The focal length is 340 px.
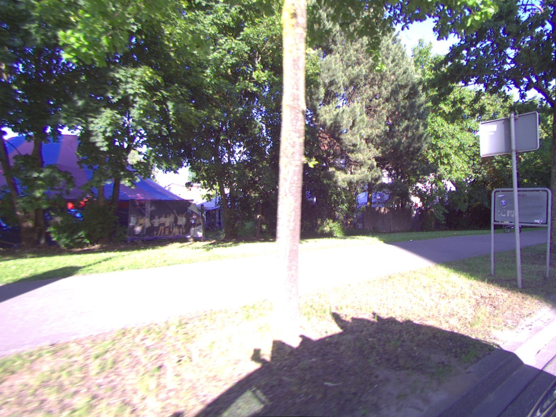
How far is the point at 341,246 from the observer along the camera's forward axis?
399 inches

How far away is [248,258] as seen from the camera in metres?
7.90

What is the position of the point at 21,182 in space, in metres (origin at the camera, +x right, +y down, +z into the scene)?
(-6.80, -0.66, 9.46)

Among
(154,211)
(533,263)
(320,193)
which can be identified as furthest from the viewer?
(320,193)

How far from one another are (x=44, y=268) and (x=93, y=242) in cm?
818

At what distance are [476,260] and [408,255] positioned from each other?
1.60 m

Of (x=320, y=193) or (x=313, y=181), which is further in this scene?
(x=320, y=193)

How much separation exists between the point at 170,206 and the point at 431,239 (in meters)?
11.0

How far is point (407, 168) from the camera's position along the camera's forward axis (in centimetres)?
2202

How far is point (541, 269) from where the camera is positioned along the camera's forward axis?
7.22 m

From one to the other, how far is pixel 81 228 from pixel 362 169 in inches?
501

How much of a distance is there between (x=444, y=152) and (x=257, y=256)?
18770 millimetres

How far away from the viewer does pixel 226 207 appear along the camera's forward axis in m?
17.0

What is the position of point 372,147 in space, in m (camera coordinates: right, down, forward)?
(5.24, -3.26, 18.83)

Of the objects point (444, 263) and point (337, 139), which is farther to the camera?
point (337, 139)

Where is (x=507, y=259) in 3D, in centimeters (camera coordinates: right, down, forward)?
(608, 131, 889)

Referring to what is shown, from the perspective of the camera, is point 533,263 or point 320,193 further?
point 320,193

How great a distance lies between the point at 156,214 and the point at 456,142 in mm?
19461

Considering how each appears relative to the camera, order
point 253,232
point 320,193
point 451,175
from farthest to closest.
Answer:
point 451,175 → point 253,232 → point 320,193

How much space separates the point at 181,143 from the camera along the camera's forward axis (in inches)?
529

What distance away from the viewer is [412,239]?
12595mm

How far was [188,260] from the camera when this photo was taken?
754 cm

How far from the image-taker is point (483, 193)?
2433 centimetres
